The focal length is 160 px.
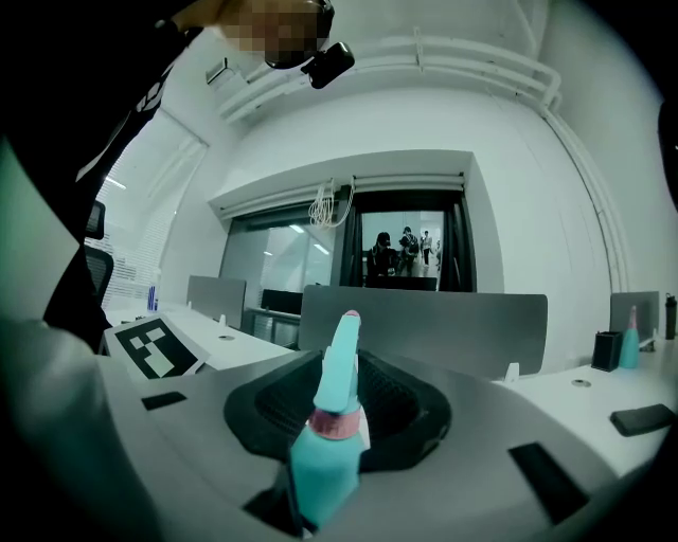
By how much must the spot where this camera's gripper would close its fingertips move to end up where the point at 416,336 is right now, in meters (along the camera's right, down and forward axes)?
(0.214, 0.119, 0.290)

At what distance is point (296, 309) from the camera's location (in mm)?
1430

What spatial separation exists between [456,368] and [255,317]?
5.788 ft

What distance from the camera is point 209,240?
1335 mm

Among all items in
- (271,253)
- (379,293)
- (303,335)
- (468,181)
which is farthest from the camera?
(271,253)

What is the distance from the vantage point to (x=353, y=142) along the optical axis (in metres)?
0.823

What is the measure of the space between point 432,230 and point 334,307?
38.82 inches

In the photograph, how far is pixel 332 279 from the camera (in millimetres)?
930

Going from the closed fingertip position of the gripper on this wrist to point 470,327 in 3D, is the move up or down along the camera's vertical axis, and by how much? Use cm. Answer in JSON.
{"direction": "down", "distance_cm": 9.2}

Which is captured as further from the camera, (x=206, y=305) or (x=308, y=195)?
(x=308, y=195)

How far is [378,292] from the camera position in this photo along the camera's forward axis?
1.492 feet

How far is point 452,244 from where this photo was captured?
88.5 centimetres

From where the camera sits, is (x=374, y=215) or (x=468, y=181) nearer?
(x=468, y=181)

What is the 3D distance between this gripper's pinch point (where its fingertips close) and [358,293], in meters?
0.376

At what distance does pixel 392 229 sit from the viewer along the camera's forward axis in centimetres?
115.9

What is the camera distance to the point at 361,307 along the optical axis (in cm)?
46.7

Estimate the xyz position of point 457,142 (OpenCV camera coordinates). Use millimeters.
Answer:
(644, -722, 621)

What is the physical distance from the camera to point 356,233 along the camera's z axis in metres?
1.101

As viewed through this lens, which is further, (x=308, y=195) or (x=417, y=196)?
(x=308, y=195)

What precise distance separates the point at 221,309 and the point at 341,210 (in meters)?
0.923

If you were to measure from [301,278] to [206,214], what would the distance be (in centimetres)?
117.0

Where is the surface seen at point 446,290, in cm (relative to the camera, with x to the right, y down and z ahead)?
(68.7, 11.5, 92.8)

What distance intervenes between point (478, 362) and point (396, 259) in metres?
0.881

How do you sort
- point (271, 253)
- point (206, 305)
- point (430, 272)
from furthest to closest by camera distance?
point (271, 253) > point (430, 272) > point (206, 305)

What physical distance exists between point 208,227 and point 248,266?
0.577 meters

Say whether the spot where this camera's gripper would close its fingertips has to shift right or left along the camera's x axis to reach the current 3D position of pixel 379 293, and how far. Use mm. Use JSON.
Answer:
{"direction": "right", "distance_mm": 121}

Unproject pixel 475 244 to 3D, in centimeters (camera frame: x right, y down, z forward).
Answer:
(72.2, -15.5, 70.6)
